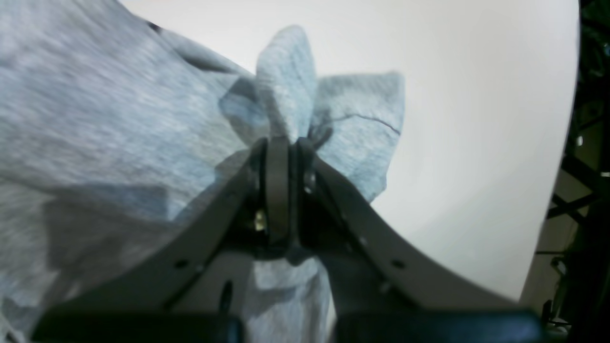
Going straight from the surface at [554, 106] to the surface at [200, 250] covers 47.0 cm.
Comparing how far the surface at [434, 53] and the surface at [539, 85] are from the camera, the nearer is the surface at [434, 53].
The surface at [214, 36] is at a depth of 15.1 cm.
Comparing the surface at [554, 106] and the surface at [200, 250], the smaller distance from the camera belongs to the surface at [200, 250].
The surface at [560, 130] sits 36.0 cm from the camera.
